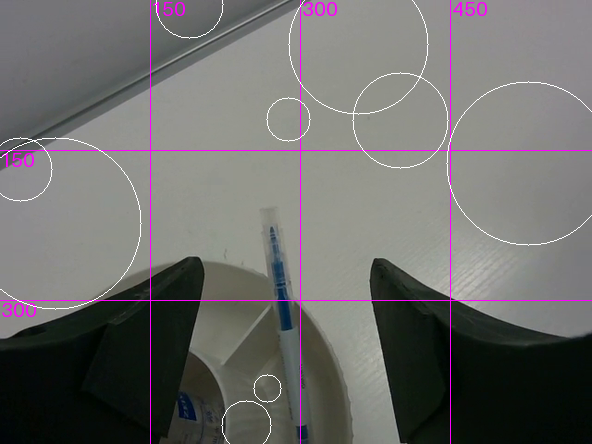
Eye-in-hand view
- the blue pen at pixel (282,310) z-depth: 6 in
